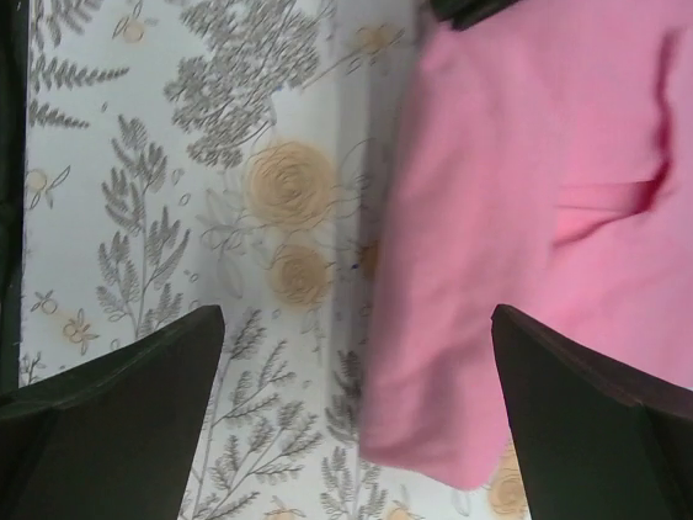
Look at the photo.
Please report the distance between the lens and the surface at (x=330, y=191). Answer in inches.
9 in.
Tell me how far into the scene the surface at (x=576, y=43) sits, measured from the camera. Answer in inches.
9 in.
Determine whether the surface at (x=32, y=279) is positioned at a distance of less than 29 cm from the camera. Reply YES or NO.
YES.
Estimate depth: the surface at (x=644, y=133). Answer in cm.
26 cm.
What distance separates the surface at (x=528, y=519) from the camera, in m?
0.27 m.
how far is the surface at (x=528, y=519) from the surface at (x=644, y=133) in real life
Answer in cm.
23 cm.
